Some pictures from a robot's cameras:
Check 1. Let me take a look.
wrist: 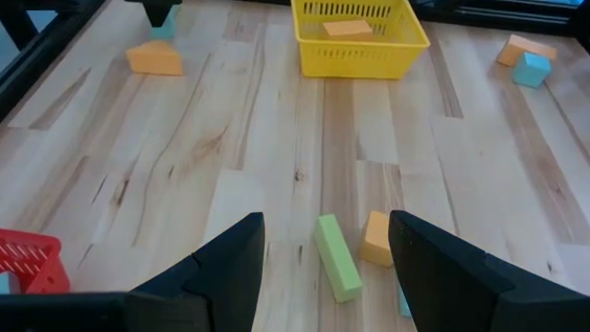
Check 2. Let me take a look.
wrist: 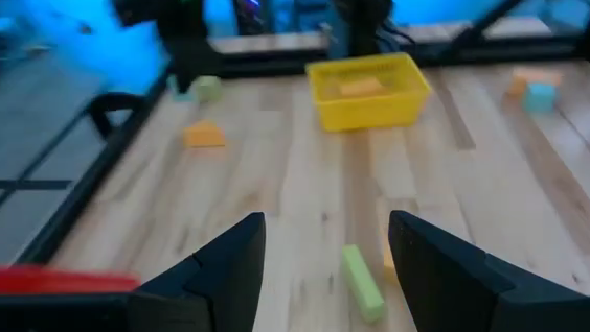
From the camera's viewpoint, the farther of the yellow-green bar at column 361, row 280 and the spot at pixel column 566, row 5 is the spot at pixel column 566, row 5.
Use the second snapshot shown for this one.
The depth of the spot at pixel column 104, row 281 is 0.283 meters.
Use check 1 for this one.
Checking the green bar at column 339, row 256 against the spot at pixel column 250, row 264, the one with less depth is the spot at pixel column 250, row 264.
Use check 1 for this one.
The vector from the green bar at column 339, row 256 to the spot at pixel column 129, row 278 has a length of 0.159 meters.
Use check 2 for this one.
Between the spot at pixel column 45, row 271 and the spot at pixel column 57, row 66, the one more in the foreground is the spot at pixel column 45, row 271.
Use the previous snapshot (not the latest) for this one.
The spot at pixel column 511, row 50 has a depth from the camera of 0.454 meters.
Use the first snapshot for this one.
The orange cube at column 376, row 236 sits 0.258 meters from the camera.
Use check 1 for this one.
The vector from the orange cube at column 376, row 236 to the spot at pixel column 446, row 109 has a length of 0.222 meters.
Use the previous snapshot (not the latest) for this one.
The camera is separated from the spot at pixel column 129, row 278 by 0.253 meters.
